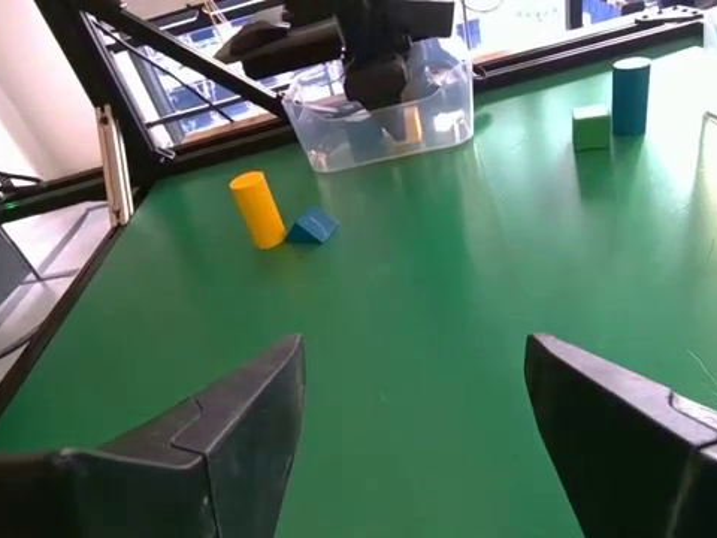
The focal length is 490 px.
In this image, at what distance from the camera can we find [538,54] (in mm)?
650

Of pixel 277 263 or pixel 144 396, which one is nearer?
pixel 144 396

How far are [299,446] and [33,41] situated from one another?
3.715 metres

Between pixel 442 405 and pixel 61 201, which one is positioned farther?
pixel 61 201

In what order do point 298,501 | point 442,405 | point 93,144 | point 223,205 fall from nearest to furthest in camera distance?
point 298,501, point 442,405, point 223,205, point 93,144

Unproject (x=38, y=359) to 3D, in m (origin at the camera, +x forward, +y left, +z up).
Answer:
(0.390, 0.251, -0.071)

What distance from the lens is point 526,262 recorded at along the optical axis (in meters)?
0.335

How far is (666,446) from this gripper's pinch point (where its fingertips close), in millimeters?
54

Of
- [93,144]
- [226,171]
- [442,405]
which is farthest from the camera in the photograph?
[93,144]

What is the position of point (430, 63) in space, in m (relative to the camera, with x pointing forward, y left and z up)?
(0.490, -0.073, 0.207)

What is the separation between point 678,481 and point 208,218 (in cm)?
51.6

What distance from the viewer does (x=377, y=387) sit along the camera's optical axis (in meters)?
0.277

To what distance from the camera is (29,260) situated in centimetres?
276.3

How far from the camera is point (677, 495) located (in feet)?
0.194

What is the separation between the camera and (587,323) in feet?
0.905

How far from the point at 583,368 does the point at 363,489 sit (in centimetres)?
17.2

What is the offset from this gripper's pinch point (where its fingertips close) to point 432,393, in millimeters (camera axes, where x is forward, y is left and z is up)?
(155, -25, -48)

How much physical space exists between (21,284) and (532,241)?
9.747ft

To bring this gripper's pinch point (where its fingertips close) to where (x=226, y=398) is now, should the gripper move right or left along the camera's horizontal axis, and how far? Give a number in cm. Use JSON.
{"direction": "left", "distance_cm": 3.5}

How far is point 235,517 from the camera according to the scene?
6.9cm

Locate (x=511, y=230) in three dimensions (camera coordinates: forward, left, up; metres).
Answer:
(0.369, -0.117, 0.029)

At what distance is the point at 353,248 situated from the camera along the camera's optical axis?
15.90 inches

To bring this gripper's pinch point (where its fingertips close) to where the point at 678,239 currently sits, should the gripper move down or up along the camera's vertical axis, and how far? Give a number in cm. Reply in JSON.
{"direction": "up", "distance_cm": 3.8}

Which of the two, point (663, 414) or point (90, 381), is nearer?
point (663, 414)

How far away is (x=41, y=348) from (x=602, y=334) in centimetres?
41.3

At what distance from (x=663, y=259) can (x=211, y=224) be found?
16.00 inches

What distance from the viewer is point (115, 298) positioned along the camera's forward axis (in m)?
0.438
